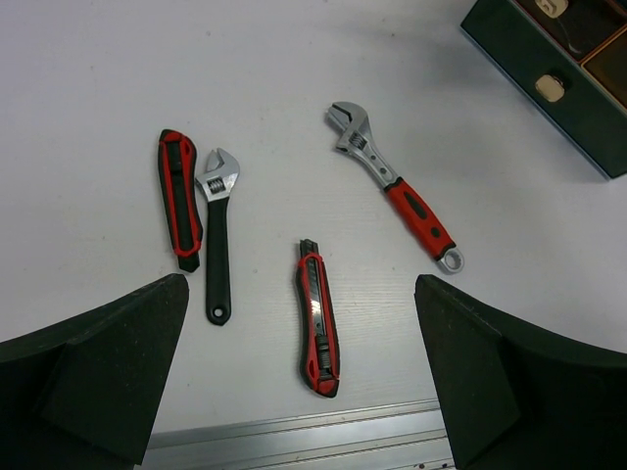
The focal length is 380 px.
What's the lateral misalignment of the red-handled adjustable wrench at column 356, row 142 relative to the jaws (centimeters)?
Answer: 5.4 centimeters right
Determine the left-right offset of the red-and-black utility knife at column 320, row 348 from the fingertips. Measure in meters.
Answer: 0.011 meters right
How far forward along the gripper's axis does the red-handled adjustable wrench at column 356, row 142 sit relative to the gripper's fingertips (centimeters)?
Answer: approx. 30.0 centimeters
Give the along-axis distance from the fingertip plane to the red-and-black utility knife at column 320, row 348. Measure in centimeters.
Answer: approx. 7.4 centimeters
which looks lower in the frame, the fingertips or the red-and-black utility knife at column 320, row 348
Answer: the red-and-black utility knife at column 320, row 348
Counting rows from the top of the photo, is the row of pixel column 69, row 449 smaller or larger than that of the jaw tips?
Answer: larger
